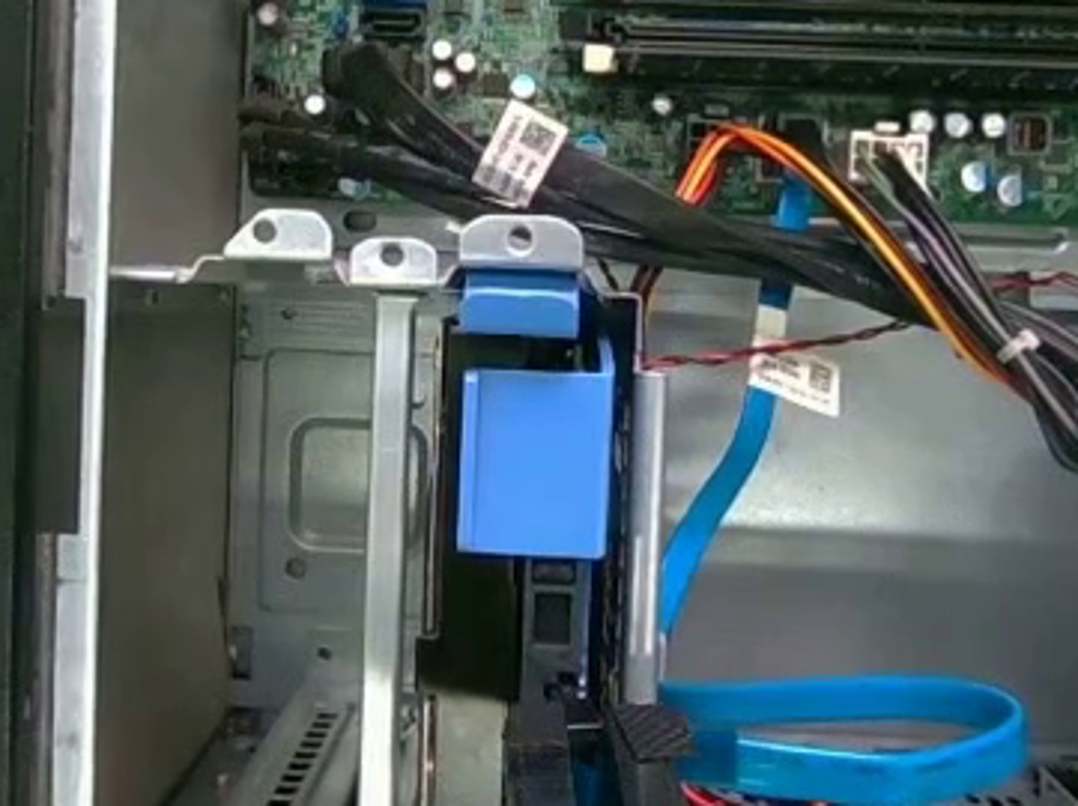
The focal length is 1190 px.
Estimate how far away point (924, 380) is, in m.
0.325
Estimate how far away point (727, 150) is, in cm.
27.9
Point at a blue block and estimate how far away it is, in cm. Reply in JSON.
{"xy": [536, 428], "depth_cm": 16.9}
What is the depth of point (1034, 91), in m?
0.300
